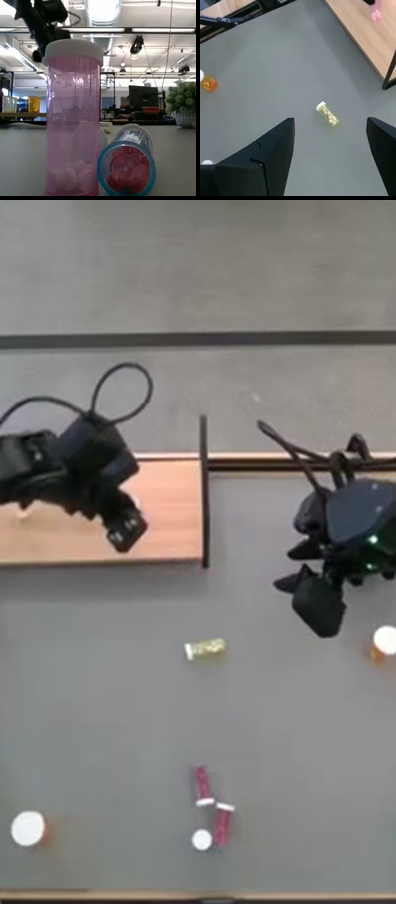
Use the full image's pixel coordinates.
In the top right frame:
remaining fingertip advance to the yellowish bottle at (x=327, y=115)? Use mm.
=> 293
